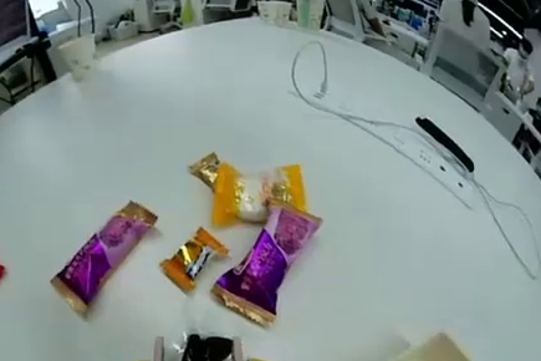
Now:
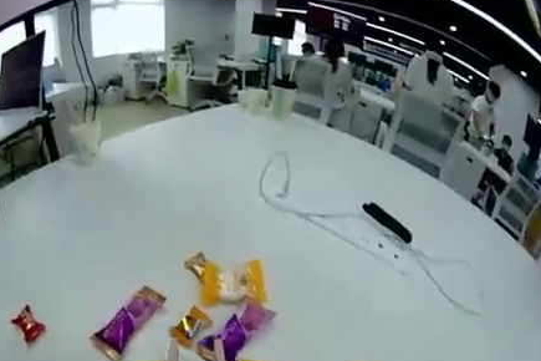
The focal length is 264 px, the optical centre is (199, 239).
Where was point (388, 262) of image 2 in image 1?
[451, 189]
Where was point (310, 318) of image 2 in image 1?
[370, 251]
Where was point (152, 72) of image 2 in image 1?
[165, 4]
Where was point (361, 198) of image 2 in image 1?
[412, 113]
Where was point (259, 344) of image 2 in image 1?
[298, 288]
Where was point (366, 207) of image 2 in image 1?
[420, 121]
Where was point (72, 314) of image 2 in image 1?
[38, 248]
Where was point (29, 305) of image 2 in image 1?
out of view
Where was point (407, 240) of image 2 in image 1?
[470, 169]
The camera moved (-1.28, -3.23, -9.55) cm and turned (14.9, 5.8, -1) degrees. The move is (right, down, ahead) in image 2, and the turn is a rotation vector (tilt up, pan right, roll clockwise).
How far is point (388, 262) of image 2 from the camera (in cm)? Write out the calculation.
Same point in image 1: (451, 189)
Lens distortion: too large to triangulate
Depth by eye ≈ 33.3 cm
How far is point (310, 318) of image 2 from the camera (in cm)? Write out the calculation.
Same point in image 1: (370, 251)
Lens distortion: too large to triangulate
Depth by eye ≈ 27.1 cm
